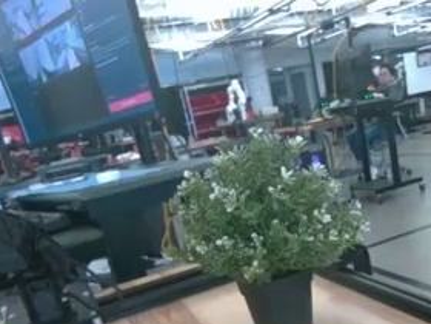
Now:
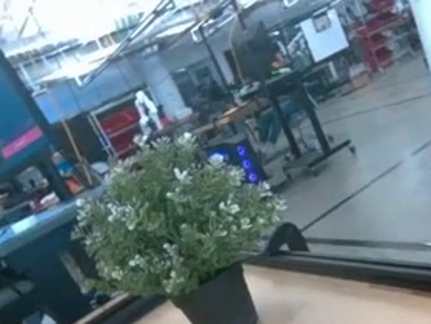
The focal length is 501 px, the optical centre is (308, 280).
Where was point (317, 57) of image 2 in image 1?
[411, 91]
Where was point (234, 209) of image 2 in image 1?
[326, 218]
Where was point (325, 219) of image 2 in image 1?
[378, 248]
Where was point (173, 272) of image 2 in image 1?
[255, 261]
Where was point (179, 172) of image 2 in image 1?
[285, 170]
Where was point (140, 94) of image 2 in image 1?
[235, 83]
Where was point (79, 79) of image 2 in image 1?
[182, 54]
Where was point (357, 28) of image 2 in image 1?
out of view
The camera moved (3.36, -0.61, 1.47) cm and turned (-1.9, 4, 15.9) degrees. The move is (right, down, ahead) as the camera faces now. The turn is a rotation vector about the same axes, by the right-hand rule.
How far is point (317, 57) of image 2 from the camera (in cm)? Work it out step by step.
Match in image 1: (411, 91)
Lens distortion: small
Corrected for the turn = (411, 91) rotated by (1.9, -4, -15.9) degrees = (319, 57)
Shift in x = 319 − 317 = 2 px, too small to triangulate
Estimated depth ≈ 484.7 cm
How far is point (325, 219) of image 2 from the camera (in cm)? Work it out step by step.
Match in image 1: (378, 248)
Lens distortion: small
Corrected for the turn = (378, 248) rotated by (1.9, -4, -15.9) degrees = (330, 219)
Shift in x = 330 − 325 = 5 px, too small to triangulate
Estimated depth ≈ 363.7 cm
